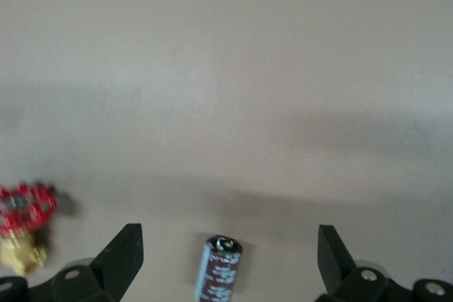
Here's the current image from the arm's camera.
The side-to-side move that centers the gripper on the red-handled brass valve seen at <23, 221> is 16.5 centimeters to the left.
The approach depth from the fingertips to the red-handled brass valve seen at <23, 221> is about 6.4 centimeters.
